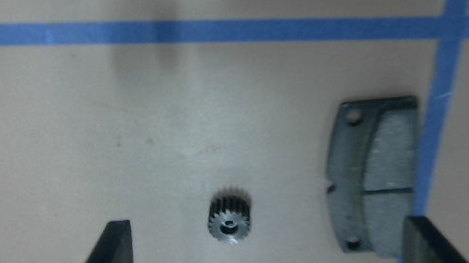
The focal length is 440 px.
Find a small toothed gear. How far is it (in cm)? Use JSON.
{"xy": [230, 211], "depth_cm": 21.7}
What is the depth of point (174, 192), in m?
0.224
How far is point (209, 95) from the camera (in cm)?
20.2
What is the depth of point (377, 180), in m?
0.208
